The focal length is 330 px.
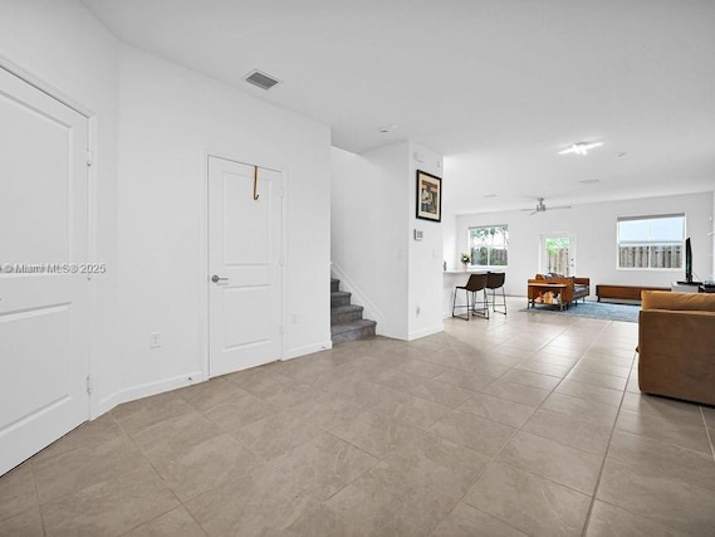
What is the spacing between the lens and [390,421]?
89.3 inches

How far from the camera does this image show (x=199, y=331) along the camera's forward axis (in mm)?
2904

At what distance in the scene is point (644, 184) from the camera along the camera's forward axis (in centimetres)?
745

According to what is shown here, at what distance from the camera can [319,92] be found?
10.8 feet

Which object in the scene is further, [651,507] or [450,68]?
[450,68]

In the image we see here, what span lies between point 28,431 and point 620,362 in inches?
201

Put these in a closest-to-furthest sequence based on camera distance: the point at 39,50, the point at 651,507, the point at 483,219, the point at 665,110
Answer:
1. the point at 651,507
2. the point at 39,50
3. the point at 665,110
4. the point at 483,219

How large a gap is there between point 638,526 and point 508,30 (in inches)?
116

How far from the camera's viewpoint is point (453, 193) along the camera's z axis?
848cm

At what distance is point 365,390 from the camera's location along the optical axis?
282 cm

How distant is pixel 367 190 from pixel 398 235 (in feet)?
2.97

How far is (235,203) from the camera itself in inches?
125

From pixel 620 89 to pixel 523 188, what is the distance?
4666 millimetres

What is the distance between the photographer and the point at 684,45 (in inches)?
104

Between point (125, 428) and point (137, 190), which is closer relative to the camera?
point (125, 428)

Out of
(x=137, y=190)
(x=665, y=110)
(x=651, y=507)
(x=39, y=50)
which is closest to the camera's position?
(x=651, y=507)

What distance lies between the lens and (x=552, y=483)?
166 cm

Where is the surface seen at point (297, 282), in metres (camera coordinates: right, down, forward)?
(-0.69, 0.16, 3.73)

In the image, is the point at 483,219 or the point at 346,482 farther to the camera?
the point at 483,219

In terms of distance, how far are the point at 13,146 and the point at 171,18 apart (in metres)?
1.34

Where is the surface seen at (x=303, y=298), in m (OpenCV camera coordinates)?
(-0.63, 0.35, 3.80)

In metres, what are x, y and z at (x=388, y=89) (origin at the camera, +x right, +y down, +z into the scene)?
(0.30, -1.75, 3.28)

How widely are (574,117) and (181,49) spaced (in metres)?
4.16
